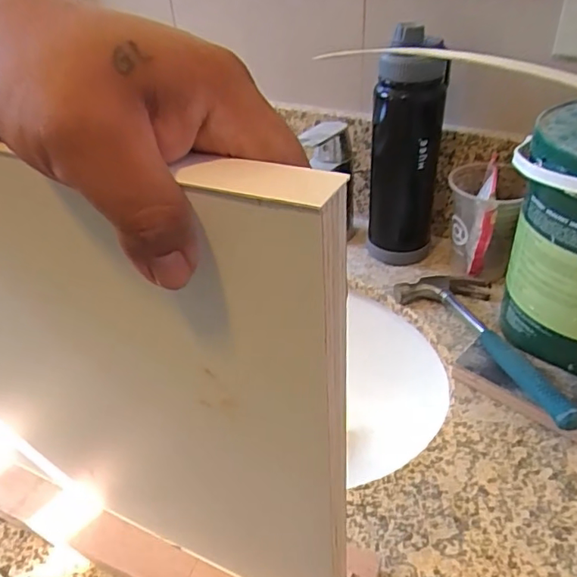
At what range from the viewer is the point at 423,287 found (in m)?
0.610

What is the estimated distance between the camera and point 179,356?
23.6cm

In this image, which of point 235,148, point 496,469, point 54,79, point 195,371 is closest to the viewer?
point 54,79

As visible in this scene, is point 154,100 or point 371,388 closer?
point 154,100

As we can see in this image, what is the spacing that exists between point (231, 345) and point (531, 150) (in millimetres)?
382

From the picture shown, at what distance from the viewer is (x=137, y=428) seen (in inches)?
13.07

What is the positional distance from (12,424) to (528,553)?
394 mm

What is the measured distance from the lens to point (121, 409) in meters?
0.323

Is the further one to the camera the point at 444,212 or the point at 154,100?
the point at 444,212

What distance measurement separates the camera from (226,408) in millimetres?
242

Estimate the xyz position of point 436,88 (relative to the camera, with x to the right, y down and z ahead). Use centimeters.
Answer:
(15.8, -21.4, 56.0)

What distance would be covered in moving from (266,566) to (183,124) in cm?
29.2

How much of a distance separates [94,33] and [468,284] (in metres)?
0.534

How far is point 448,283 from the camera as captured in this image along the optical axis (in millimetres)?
614

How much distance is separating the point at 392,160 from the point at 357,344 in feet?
0.782

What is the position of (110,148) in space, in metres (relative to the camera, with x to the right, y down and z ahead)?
(-0.051, -0.040, 0.151)

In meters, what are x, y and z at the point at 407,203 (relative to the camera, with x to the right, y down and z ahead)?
(0.148, -0.105, 0.650)

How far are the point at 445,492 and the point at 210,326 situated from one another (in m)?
0.306

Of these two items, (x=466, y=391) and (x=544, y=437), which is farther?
(x=466, y=391)

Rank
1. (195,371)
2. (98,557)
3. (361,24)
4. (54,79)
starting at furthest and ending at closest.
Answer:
(361,24), (98,557), (195,371), (54,79)

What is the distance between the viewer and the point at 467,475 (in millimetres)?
436

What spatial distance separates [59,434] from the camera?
14.60 inches

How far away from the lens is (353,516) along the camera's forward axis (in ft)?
1.359
